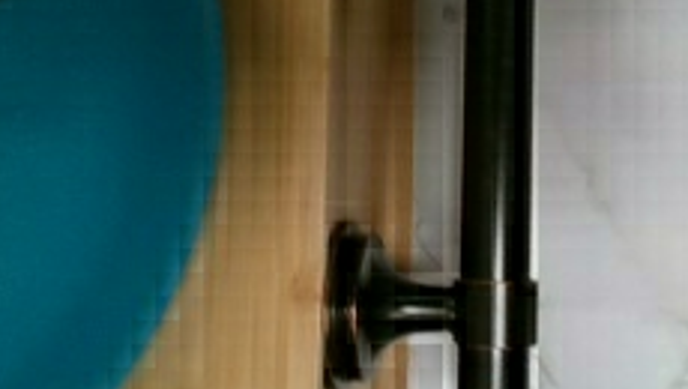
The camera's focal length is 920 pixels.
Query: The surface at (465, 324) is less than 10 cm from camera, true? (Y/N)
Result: N
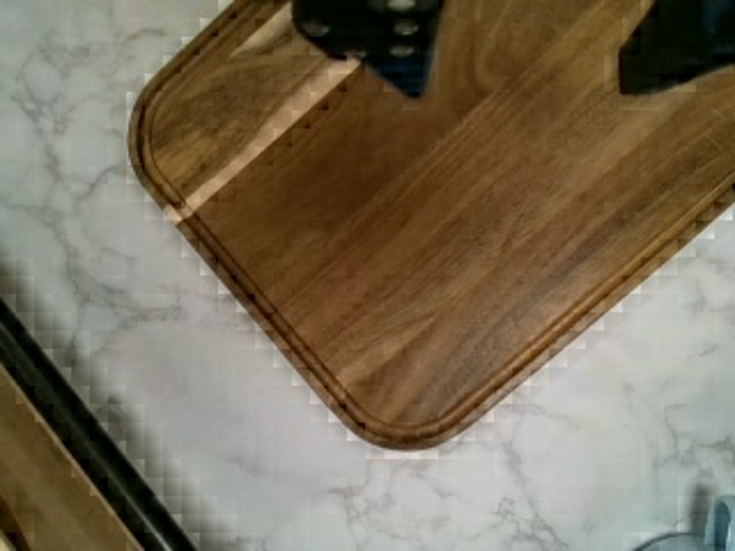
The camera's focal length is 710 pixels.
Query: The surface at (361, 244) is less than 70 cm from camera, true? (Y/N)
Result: Y
